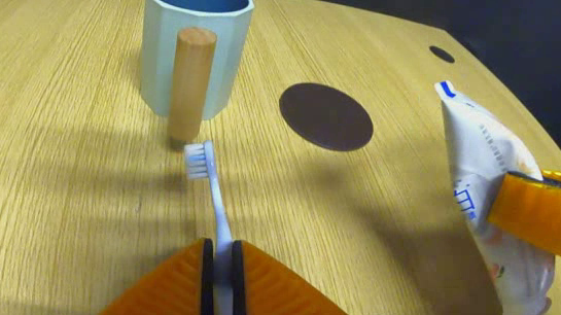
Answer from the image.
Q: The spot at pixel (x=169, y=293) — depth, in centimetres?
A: Around 10.8 centimetres.
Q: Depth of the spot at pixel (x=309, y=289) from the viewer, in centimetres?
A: 11.8 centimetres, roughly.
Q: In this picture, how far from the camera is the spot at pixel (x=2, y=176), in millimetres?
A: Depth: 186 millimetres.
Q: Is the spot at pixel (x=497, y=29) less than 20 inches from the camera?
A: No.
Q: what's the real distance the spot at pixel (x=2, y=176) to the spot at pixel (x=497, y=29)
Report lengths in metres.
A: About 0.979 metres.
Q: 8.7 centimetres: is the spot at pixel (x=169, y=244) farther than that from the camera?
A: Yes.
